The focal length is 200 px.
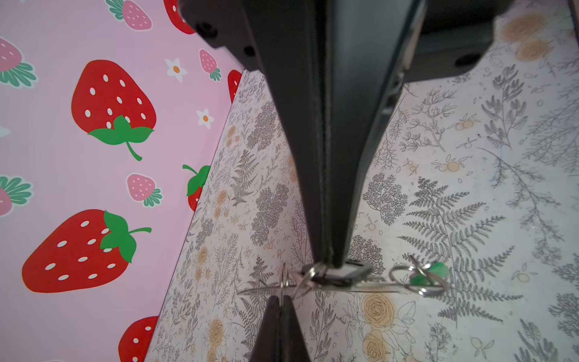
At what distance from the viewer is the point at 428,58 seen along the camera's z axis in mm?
79

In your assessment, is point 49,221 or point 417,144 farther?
point 49,221

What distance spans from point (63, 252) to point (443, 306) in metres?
0.683

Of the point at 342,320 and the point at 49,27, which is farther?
the point at 49,27

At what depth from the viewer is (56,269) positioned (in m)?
0.428

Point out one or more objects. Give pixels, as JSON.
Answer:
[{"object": "keyring", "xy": [369, 287]}, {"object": "tiny oblong black-rimmed tag", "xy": [352, 270]}]

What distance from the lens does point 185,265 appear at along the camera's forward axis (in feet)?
1.799

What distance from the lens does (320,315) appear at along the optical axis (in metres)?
0.293

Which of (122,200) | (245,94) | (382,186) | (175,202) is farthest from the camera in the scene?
(245,94)

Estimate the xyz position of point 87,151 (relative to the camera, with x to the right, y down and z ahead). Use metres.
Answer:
(-0.446, -0.085, 0.467)

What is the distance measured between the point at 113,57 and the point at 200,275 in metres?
0.548

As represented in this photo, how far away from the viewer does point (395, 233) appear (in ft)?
0.891

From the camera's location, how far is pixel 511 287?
19.6 centimetres

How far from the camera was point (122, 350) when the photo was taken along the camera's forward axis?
1.670 feet

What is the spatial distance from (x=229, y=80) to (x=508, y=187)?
0.794m

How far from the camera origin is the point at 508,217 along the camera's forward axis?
8.39 inches

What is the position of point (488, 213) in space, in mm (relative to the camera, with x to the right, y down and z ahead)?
(230, 23, 224)

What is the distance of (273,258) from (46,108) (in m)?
0.551
